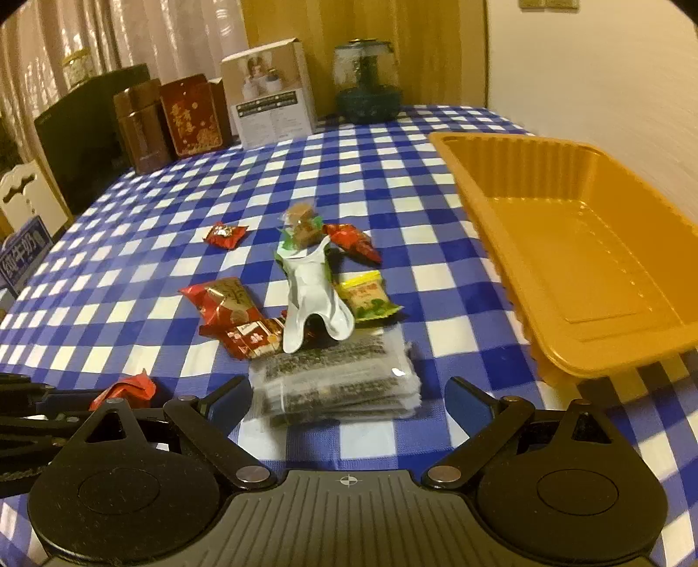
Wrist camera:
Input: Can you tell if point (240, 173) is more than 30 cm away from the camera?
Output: Yes
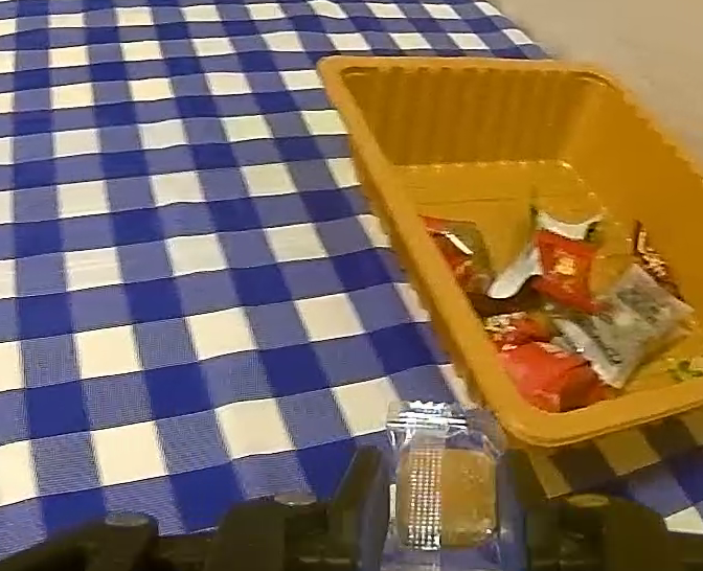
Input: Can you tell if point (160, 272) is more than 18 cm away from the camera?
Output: Yes
